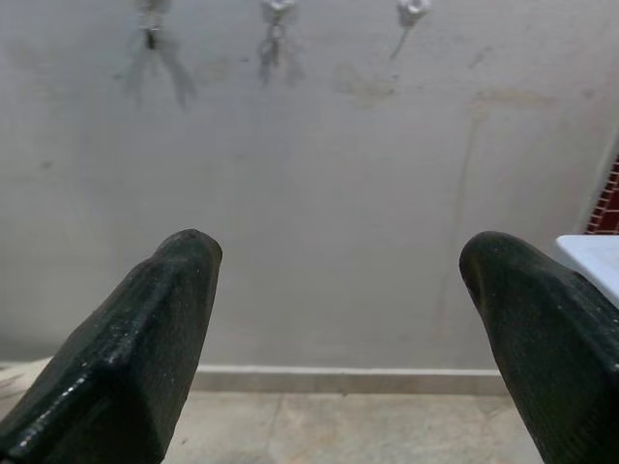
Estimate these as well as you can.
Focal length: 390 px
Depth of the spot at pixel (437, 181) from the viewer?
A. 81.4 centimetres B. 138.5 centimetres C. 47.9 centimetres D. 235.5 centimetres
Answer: A
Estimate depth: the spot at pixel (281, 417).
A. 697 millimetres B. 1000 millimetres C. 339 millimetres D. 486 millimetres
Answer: B
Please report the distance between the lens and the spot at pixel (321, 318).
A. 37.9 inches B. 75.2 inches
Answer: A
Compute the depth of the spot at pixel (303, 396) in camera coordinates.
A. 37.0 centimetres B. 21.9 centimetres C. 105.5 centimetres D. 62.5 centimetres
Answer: C
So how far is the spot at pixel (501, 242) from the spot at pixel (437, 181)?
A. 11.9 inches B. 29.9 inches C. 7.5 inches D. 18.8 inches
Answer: B
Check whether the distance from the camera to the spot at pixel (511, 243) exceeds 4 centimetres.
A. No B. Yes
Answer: B
